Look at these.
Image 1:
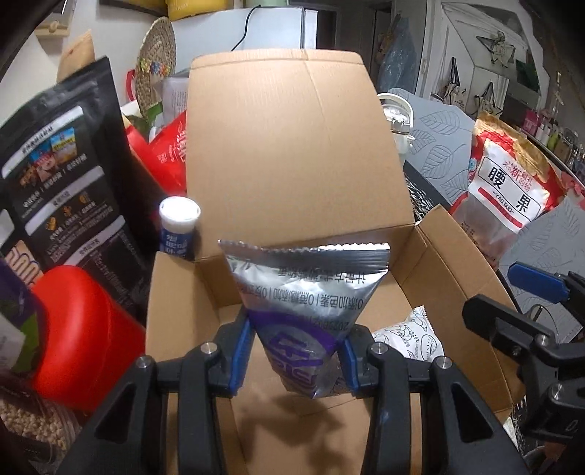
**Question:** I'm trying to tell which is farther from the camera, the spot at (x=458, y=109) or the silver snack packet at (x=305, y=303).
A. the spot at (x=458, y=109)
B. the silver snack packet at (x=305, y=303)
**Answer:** A

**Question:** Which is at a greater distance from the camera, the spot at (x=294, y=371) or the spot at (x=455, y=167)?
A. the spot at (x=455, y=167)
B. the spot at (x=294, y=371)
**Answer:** A

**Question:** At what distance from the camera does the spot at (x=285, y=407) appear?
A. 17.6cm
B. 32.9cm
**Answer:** A

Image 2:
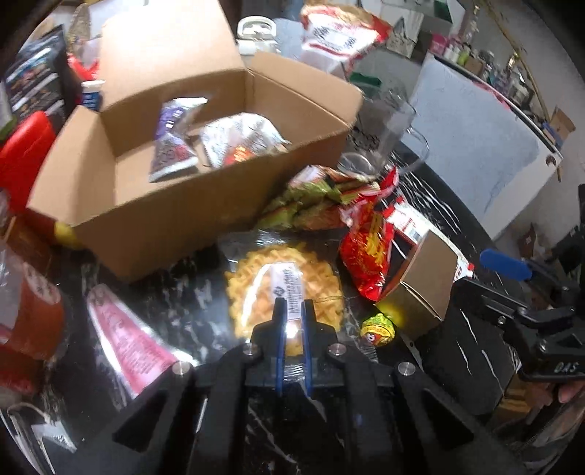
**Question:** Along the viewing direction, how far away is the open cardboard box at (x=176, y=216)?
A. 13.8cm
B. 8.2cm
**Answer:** A

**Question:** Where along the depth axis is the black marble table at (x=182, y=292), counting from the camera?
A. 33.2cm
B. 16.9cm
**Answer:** B

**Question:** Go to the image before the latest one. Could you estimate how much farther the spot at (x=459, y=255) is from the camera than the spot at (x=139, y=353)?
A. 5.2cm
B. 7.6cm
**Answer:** A

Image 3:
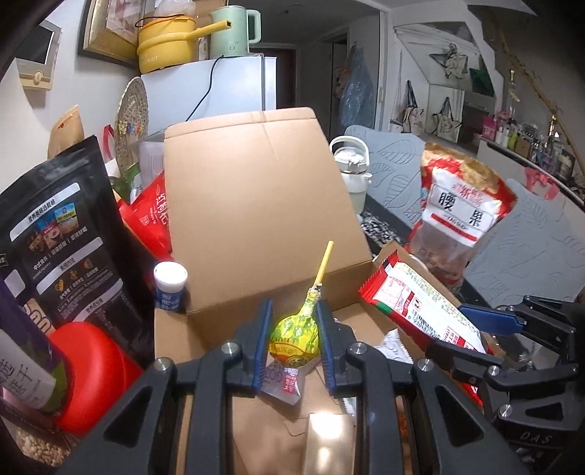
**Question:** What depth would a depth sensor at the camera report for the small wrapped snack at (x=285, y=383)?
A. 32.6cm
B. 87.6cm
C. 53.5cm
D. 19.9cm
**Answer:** D

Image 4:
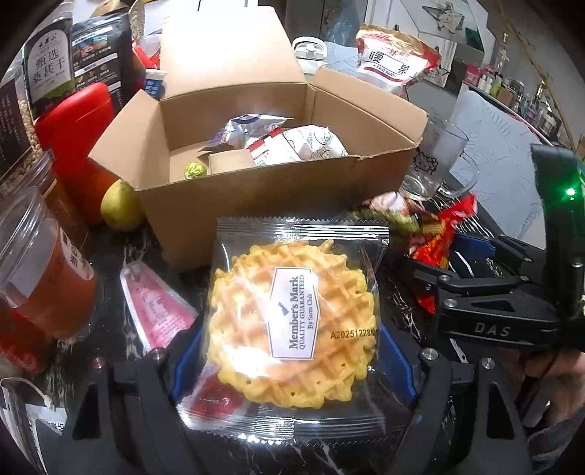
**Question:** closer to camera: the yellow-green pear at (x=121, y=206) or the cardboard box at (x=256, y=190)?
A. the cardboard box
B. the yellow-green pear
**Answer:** A

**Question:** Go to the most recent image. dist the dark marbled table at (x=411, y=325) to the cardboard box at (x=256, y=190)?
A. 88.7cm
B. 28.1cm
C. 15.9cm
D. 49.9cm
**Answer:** C

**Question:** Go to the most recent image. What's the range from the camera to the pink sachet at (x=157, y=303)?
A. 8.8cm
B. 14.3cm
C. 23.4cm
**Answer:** B

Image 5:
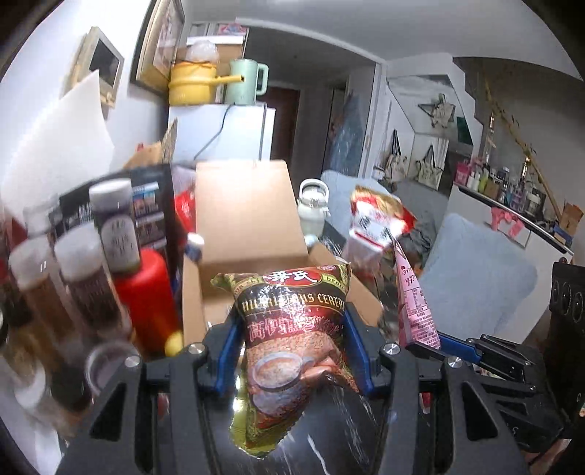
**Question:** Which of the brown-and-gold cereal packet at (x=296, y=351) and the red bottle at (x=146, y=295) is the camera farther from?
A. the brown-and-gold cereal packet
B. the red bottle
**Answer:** B

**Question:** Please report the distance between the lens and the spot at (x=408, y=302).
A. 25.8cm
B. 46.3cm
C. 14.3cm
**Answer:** C

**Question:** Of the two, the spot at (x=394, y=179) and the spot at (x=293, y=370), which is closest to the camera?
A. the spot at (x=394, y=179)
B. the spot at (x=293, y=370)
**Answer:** B

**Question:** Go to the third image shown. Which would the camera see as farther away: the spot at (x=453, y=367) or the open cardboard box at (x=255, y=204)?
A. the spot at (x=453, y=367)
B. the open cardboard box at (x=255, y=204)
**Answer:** B

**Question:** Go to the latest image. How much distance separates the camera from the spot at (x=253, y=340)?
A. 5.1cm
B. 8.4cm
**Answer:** B

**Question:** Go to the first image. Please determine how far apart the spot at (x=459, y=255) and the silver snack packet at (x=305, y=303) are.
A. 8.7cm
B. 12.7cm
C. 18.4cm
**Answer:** C

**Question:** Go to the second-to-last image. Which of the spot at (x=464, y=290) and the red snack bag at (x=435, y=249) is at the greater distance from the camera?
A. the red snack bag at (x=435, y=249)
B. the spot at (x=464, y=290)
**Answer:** A

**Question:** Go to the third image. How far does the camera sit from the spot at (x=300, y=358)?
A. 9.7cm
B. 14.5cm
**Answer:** A

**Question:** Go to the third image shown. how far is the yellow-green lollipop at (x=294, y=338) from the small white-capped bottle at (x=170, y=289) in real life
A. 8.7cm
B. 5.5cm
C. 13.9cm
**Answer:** C

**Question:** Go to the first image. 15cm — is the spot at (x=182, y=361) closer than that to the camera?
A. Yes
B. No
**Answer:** A

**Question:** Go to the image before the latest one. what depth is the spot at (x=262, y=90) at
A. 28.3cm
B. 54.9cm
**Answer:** A

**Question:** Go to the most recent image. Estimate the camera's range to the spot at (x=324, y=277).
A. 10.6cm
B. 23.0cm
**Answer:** A

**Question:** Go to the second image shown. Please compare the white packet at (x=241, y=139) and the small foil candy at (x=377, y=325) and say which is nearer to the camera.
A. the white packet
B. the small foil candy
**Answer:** B

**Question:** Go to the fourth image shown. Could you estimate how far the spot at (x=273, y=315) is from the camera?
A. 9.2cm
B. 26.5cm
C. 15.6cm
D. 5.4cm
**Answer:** A

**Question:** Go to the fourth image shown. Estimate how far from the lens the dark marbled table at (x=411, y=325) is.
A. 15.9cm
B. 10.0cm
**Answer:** A

